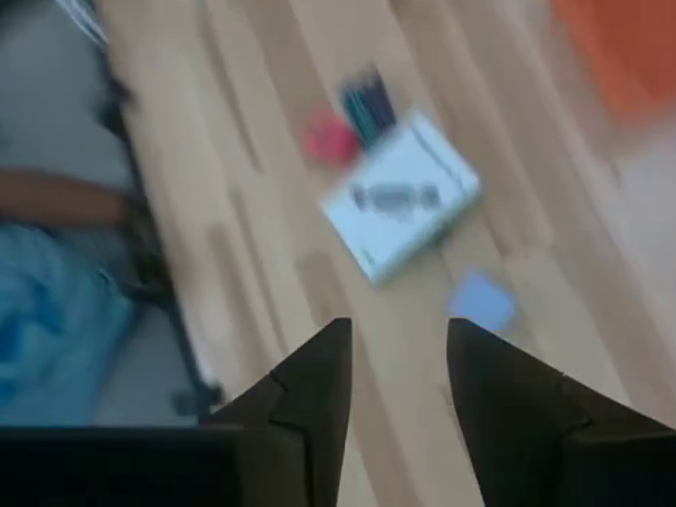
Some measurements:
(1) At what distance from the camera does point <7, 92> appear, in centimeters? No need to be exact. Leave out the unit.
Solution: 63
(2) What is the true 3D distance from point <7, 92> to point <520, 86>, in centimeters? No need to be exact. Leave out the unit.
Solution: 65
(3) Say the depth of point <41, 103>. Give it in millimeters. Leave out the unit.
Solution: 598
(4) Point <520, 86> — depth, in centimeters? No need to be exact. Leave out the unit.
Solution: 37
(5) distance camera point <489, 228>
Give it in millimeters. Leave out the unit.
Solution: 372
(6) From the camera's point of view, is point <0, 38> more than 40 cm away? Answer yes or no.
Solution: Yes
